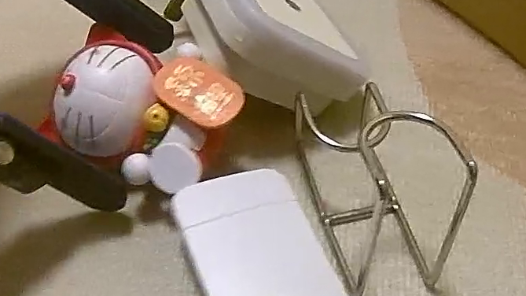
The range from the camera to the red Doraemon toy is 7 inches.
